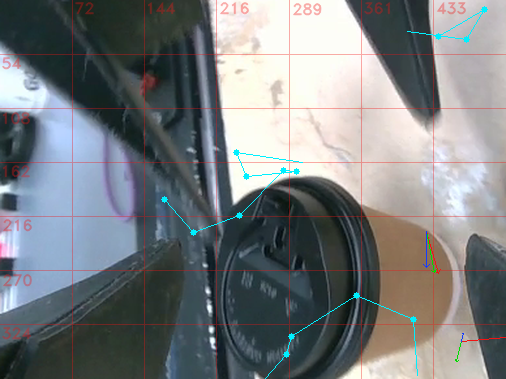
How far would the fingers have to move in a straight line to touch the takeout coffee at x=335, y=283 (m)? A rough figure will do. 0.04 m.
